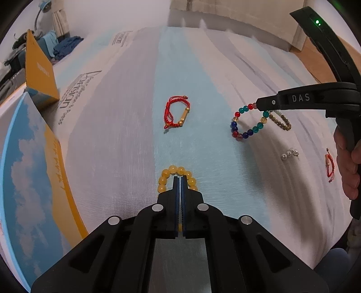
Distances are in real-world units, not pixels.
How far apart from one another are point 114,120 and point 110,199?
0.426 ft

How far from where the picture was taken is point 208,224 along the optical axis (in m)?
0.062

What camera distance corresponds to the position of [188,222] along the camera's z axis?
69 mm

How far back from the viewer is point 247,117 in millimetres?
239

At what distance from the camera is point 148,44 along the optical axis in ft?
1.657

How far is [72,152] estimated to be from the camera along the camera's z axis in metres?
0.168

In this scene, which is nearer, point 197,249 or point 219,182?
point 197,249

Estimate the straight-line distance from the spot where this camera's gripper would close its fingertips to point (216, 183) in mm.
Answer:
57

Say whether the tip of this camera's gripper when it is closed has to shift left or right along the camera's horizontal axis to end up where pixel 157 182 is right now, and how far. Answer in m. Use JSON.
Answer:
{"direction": "left", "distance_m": 0.026}

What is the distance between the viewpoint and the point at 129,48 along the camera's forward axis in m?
0.483

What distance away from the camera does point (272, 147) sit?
0.201 meters

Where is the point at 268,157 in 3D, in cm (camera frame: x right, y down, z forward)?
(14.2, 1.5, 18.9)

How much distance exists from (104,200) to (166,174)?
84 mm

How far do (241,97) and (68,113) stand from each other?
38.4 centimetres

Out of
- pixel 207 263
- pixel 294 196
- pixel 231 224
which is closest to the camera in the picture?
pixel 231 224

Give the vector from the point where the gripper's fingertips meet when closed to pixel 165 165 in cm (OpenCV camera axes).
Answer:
(-1.8, -1.4, 4.2)

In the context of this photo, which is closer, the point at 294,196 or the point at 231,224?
the point at 231,224

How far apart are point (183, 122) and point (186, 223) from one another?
0.168m

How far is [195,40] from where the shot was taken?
570mm

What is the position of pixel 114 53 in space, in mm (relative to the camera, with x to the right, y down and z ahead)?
(-282, -411, 449)

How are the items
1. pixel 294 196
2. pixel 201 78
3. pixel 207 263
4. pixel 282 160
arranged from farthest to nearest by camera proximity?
1. pixel 201 78
2. pixel 282 160
3. pixel 294 196
4. pixel 207 263

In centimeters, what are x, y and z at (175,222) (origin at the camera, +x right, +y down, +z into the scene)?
(-0.3, 4.1, 6.8)

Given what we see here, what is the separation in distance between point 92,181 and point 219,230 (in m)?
0.162

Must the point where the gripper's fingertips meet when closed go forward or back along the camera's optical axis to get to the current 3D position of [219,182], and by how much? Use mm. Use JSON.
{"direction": "forward", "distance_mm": 34}

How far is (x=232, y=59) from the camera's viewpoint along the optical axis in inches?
17.99

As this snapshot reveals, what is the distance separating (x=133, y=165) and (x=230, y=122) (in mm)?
170
